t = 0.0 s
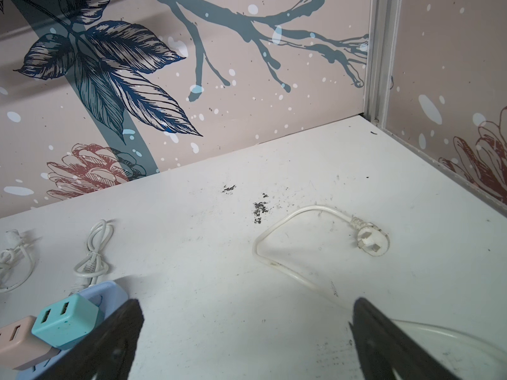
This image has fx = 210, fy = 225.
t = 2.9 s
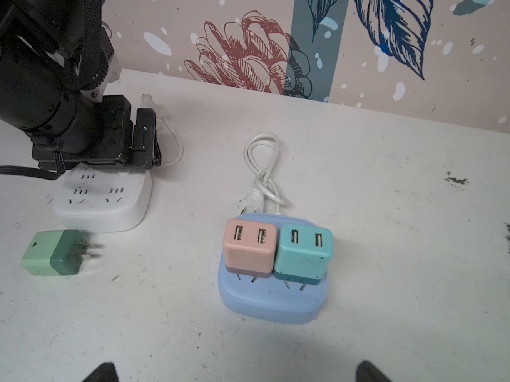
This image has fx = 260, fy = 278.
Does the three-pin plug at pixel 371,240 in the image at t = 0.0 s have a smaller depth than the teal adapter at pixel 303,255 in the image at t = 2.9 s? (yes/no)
no
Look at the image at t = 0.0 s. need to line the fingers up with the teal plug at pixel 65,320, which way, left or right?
left
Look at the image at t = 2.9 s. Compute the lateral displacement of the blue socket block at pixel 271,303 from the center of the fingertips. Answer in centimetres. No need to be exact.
right by 3
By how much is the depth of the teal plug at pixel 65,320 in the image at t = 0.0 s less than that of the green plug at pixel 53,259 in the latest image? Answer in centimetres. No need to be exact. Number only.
4
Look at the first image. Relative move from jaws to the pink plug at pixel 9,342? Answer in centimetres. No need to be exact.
left by 22 / down by 12 / forward by 6
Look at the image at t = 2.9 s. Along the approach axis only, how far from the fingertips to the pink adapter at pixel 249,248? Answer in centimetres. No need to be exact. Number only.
10
